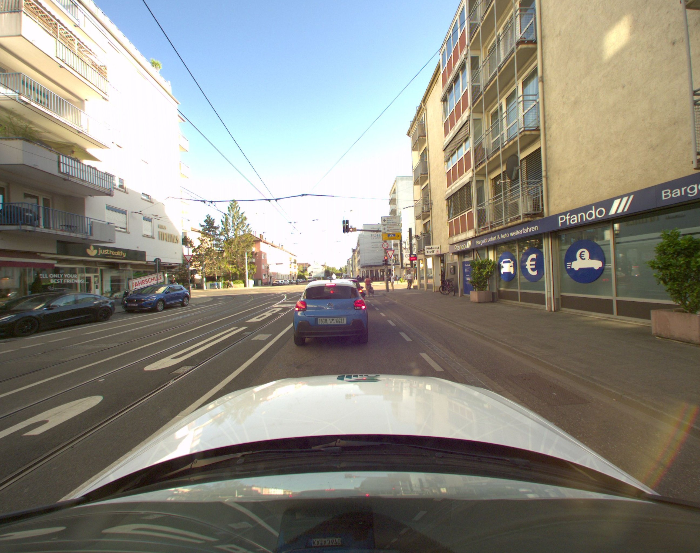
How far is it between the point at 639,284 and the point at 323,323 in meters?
7.27

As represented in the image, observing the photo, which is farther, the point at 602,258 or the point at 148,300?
the point at 148,300

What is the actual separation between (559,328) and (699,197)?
10.5 feet

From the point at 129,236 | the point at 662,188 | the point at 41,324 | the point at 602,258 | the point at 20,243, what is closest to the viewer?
the point at 662,188

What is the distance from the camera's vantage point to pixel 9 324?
8.66m

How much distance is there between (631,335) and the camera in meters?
5.05

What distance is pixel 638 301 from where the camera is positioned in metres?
5.93

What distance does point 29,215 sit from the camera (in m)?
12.6

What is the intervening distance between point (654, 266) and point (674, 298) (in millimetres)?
619

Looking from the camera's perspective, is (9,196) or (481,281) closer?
(481,281)

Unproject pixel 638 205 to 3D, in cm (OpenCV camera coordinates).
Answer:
(579, -140, 536)

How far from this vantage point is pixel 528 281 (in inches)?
373

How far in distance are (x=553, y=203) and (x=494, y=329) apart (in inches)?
185

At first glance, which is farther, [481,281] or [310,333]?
[481,281]

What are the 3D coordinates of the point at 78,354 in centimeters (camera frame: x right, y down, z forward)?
(-621, 177, 589)

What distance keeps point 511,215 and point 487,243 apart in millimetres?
1803

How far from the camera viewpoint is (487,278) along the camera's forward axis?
37.1 feet

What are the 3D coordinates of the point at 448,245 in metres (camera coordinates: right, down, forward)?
(5.78, -1.82, 16.24)

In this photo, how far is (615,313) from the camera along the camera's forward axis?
640 cm

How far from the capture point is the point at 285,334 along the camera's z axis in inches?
283

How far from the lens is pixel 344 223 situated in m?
23.1

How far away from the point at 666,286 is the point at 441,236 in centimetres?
1295

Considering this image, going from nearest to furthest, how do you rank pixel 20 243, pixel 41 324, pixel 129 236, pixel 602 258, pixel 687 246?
pixel 687 246 < pixel 602 258 < pixel 41 324 < pixel 20 243 < pixel 129 236
